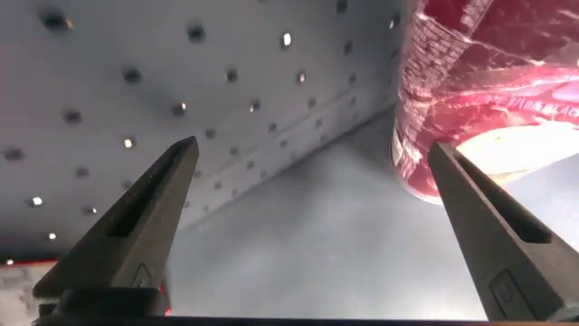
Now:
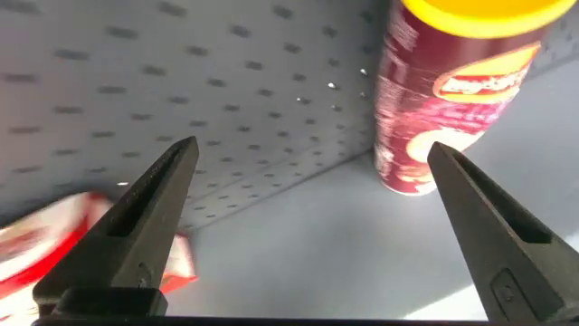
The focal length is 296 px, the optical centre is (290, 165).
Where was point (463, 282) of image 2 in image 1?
hidden
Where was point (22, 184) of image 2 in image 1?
out of view
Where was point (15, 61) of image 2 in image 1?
out of view
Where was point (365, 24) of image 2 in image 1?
out of view
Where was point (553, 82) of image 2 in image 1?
out of view
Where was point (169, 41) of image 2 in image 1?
out of view
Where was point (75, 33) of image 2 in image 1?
out of view
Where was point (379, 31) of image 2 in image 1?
out of view
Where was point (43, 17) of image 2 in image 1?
out of view
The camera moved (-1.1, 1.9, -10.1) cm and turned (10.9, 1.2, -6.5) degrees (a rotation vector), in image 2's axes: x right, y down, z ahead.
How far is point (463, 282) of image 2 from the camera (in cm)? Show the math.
In image 1: hidden, so can't triangulate
Estimated depth ≈ 25.5 cm
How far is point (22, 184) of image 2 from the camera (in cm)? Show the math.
In image 1: out of view, so can't triangulate
Estimated depth ≈ 19.3 cm
